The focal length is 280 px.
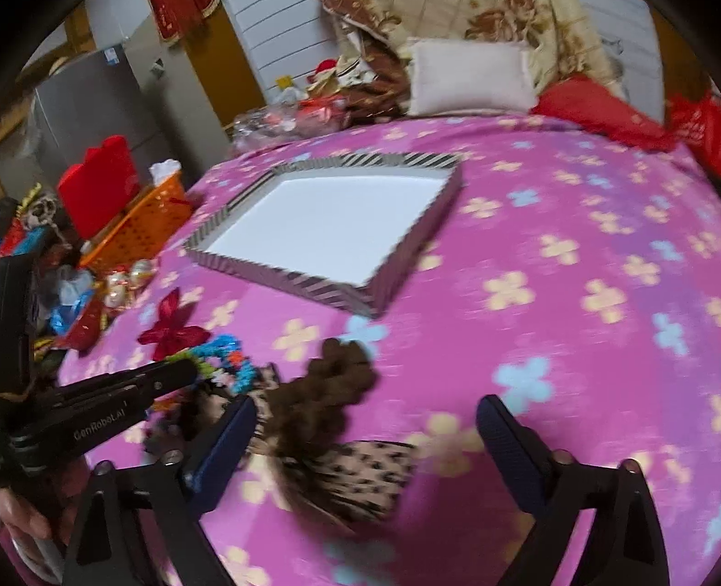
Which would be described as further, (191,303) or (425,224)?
(191,303)

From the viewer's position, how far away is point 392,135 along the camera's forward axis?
52.0 centimetres

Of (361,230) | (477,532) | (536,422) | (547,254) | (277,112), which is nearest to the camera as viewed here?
(477,532)

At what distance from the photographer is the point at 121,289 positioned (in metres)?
0.382

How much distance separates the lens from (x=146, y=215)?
1.535 ft

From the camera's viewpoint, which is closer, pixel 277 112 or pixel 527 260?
pixel 527 260

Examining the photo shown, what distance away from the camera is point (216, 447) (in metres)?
0.067

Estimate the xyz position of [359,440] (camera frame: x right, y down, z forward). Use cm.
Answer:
(0.0, 7.9, 13.6)

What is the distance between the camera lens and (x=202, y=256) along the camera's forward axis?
319 millimetres

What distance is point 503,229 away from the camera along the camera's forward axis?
239 mm

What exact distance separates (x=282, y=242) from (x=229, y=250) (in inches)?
3.72

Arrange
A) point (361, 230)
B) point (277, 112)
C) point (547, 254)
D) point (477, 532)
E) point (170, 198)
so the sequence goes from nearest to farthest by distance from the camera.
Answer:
point (477, 532) < point (547, 254) < point (361, 230) < point (170, 198) < point (277, 112)

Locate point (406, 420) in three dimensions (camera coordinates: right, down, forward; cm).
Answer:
(2.7, 7.3, 14.9)

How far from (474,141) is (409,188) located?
0.207 metres

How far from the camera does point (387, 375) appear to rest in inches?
6.84

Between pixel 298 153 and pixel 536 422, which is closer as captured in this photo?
pixel 536 422

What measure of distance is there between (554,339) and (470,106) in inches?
31.73

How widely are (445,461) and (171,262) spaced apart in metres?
0.514

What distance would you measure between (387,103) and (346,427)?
0.912 metres

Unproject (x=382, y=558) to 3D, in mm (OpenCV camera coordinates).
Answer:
(11, 134, 96)

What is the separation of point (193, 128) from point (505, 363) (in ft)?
5.954

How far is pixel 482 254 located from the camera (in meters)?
0.223

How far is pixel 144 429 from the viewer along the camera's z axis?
193 mm
